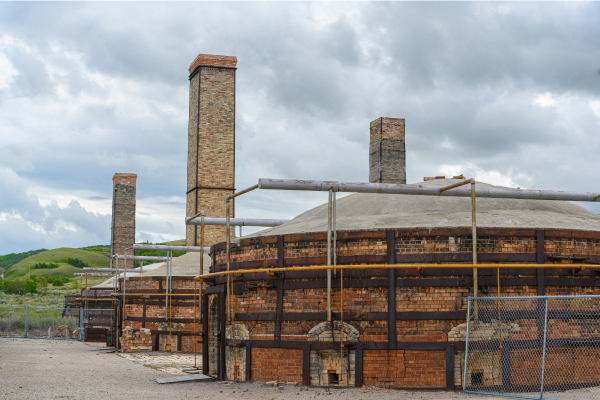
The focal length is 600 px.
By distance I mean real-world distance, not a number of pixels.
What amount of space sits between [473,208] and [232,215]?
16.9 meters

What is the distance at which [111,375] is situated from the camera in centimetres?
1466

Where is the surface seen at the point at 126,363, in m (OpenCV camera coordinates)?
(-5.23, 4.93, 18.17)

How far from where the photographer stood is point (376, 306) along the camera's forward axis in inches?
447

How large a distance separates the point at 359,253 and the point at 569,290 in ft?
13.1

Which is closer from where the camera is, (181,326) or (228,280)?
(228,280)

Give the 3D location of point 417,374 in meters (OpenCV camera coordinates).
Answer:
(2.15, 3.20, 11.05)

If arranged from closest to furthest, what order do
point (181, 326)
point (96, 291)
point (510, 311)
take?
point (510, 311), point (181, 326), point (96, 291)

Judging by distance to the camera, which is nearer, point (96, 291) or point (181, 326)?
point (181, 326)

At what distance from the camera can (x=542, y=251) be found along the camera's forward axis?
11.3 metres

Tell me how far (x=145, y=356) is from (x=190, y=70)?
1347 centimetres

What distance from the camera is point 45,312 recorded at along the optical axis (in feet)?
141

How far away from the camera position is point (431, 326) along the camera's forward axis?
438 inches

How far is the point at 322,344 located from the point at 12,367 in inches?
348

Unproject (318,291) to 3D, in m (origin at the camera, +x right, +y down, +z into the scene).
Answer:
(0.36, 1.79, 11.77)

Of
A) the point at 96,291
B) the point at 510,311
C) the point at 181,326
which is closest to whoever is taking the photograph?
the point at 510,311

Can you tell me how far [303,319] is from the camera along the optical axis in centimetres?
1180

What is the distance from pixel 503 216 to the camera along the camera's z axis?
13.2 metres

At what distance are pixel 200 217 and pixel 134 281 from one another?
9.30 m

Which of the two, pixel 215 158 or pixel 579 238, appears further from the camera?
pixel 215 158

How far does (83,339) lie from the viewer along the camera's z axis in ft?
99.1

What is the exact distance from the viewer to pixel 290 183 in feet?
39.9

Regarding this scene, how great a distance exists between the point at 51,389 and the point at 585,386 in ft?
33.6
